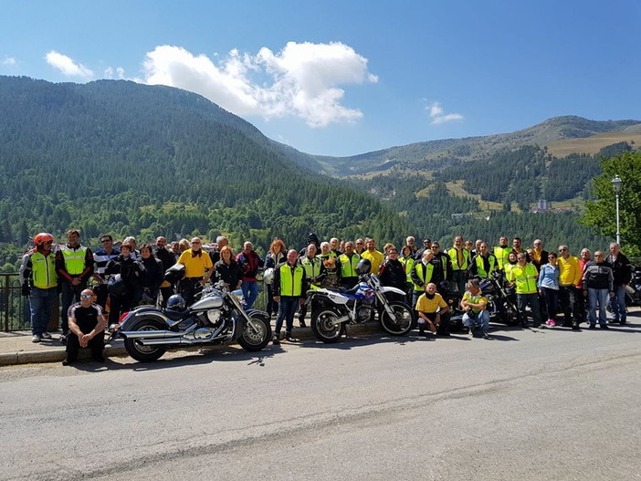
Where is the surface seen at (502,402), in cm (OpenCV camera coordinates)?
(209, 185, 550)

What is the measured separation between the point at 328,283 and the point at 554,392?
210 inches

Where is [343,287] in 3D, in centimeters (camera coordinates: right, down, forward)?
(52, 104, 1071)

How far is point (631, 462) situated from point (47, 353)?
25.2ft

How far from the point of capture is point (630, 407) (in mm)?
5324

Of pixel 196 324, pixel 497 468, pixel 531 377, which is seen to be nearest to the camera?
pixel 497 468

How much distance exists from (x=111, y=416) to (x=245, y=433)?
1556 mm

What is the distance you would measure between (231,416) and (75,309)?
12.6 ft

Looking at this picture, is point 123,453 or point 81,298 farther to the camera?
point 81,298

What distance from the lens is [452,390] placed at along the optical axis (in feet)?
19.6

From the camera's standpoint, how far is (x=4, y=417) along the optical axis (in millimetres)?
5008

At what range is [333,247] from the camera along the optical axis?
11.4 m

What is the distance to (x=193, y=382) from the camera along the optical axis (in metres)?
6.32

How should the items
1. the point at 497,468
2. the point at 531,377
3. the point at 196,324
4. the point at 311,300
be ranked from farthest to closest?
the point at 311,300
the point at 196,324
the point at 531,377
the point at 497,468

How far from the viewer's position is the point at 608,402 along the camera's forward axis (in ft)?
17.9

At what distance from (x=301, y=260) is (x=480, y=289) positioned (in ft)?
13.8

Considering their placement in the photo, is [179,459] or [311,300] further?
[311,300]

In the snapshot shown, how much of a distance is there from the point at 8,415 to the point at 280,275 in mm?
5073

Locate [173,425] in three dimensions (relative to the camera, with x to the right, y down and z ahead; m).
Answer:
(-1.45, 1.82, 4.72)

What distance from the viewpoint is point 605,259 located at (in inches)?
451

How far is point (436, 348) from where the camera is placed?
8750mm

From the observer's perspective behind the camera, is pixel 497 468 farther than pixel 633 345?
No

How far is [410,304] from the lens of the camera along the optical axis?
1187 cm
